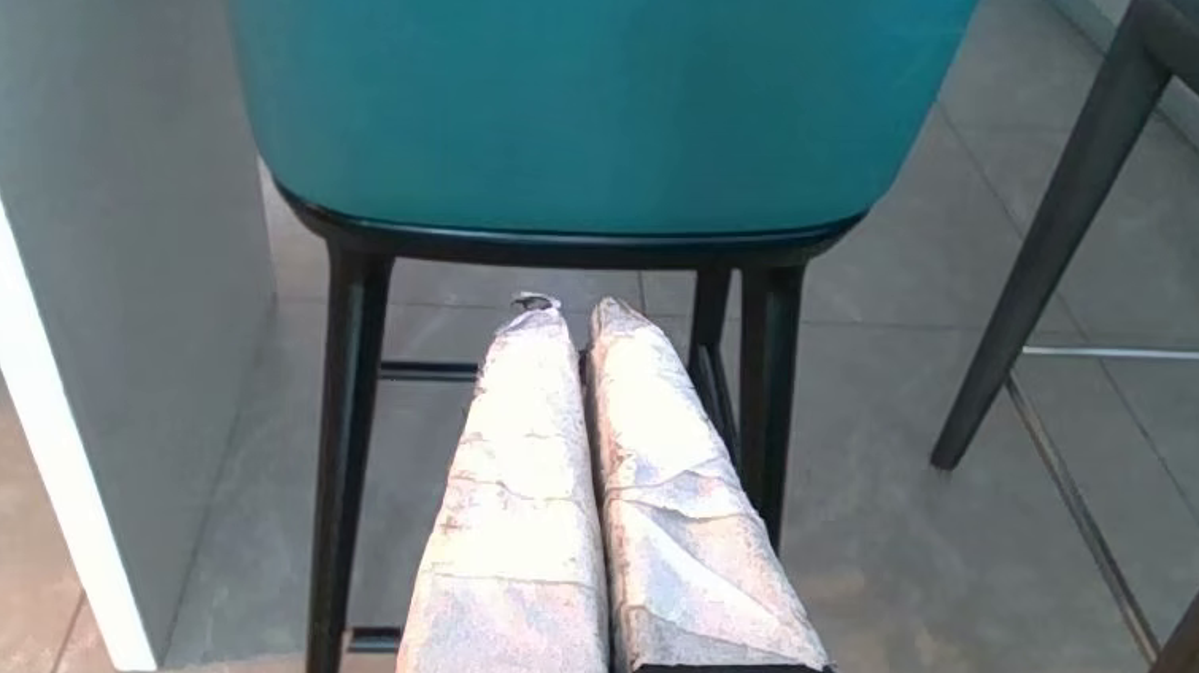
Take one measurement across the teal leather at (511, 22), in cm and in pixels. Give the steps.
Real size ≈ 36.5 cm
Endpoints: (234, 22), (966, 22)
Size in pixels = 966 − 234 = 732 px
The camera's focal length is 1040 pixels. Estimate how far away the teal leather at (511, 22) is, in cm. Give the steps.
Depth = focal length × real size ÷ size in pixels = 1040 × 36.5 ÷ 732 = 51.9 cm
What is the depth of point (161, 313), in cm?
96.1
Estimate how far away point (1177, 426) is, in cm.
132.2
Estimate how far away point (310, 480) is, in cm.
119.5
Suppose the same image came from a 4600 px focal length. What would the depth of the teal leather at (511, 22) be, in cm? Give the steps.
Depth = focal length × real size ÷ size in pixels = 4600 × 36.5 ÷ 732 = 229.4 cm
